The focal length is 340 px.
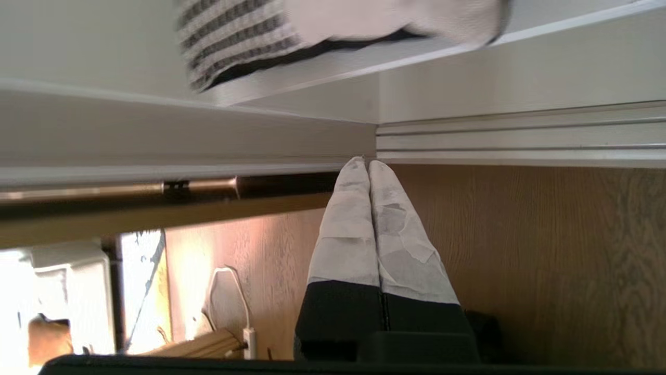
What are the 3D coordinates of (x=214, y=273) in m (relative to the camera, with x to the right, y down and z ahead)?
(-0.678, 0.470, 1.856)

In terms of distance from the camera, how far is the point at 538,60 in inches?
24.51

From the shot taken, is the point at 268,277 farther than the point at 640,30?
Yes

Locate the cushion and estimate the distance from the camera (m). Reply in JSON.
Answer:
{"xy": [333, 31], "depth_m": 0.231}

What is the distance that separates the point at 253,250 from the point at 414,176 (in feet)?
2.989

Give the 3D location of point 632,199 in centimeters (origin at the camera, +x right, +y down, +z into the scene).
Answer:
(53.5, 2.1, 60.1)

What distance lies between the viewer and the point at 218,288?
1831mm

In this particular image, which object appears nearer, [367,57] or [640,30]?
[367,57]

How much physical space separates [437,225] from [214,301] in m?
1.485

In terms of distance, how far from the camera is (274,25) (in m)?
0.271

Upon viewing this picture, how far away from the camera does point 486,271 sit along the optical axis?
0.789 m

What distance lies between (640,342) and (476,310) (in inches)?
11.66

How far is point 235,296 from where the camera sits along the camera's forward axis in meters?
1.700

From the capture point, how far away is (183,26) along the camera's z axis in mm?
383

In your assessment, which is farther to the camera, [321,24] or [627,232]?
[627,232]

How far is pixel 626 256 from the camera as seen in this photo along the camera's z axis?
2.007 feet

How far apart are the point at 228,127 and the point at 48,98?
25.8 cm

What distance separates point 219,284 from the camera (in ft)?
5.949
